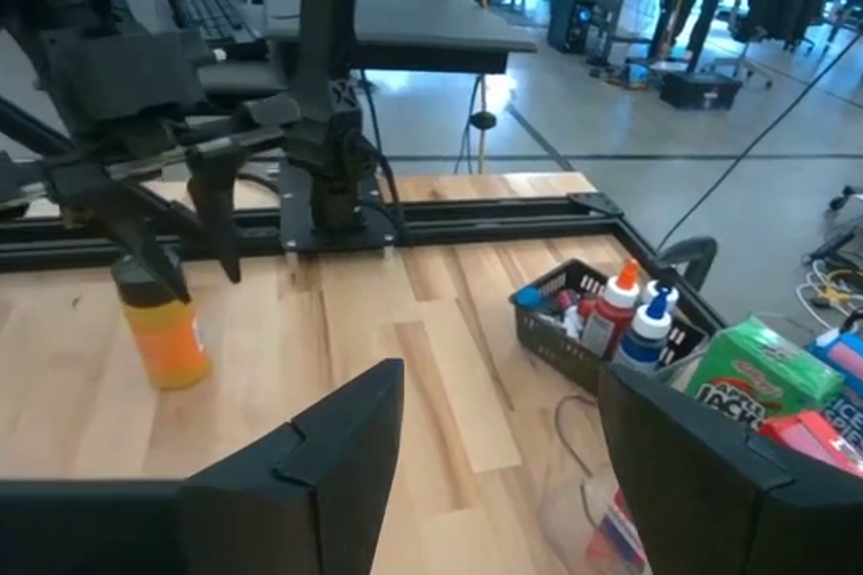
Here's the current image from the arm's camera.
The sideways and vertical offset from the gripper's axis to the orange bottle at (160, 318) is 23.3 cm to the left and 9.6 cm down.
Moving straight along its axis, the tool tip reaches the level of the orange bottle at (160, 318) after 24.9 cm.
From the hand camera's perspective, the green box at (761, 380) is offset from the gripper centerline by 12.7 cm down.
